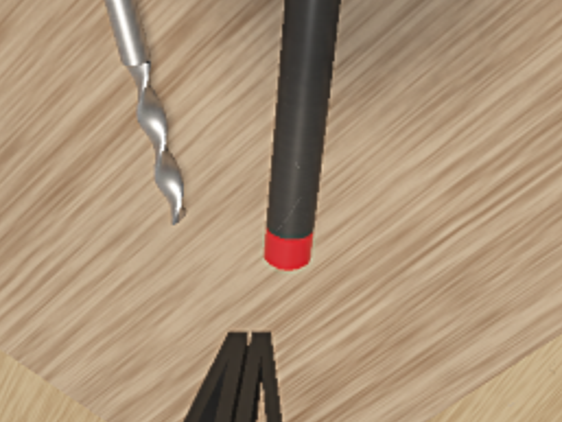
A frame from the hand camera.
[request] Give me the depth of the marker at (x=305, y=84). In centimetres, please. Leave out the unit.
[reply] 22.1
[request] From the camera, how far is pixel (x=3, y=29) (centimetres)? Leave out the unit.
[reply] 23.7
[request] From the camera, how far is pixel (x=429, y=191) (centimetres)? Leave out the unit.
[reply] 25.7
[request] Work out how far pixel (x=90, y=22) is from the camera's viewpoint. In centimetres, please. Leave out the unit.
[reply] 23.3
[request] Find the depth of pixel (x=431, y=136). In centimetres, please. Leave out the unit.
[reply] 24.6
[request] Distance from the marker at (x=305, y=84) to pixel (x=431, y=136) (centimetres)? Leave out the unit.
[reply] 5.2
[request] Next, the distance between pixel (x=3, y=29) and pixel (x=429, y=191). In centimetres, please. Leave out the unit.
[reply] 15.0
